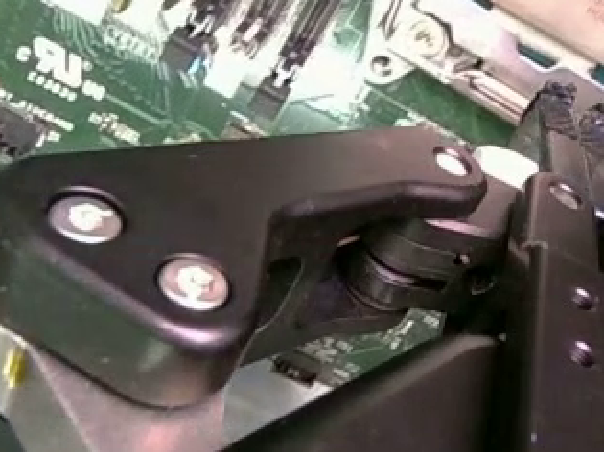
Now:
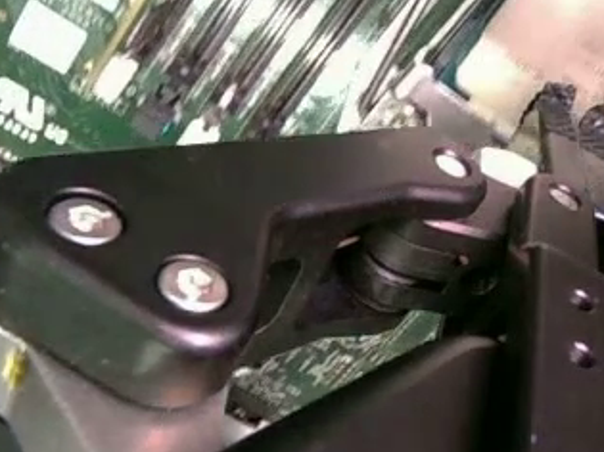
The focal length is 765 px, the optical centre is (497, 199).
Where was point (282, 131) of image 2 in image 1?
[308, 59]
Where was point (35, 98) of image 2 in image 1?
[71, 55]
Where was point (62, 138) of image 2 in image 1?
[100, 94]
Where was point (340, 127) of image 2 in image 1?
[367, 51]
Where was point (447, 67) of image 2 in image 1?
out of view
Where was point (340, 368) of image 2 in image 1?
hidden
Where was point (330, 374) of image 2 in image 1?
hidden
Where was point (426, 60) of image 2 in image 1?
out of view
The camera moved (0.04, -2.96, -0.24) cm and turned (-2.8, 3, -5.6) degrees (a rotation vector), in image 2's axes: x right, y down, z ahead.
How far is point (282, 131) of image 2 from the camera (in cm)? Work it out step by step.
In image 1: (308, 59)
Lens distortion: small
Without the rotation = (308, 59) rotated by (2.8, -3, 5.6) degrees = (280, -3)
Shift in y = -3 - 131 = -134 px
Pixels from centre = -3 - 199 = -202 px
Depth = (focal length * move down - pixels from centre * move ahead) / shift = (765 * (-2.96) - (-202) * (-0.24)) / (-134) = (-2264.4 - 48.48) / (-134) = -2312.88 / (-134) = 17.3 cm
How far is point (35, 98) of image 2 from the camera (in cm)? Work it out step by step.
In image 1: (71, 55)
Lens distortion: small
Without the rotation = (71, 55) rotated by (2.8, -3, 5.6) degrees = (30, -34)
Shift in y = -34 - 98 = -132 px
Pixels from centre = -34 - 199 = -233 px
Depth = (focal length * move down - pixels from centre * move ahead) / shift = (765 * (-2.96) - (-233) * (-0.24)) / (-132) = (-2264.4 - 55.92) / (-132) = -2320.32 / (-132) = 17.6 cm
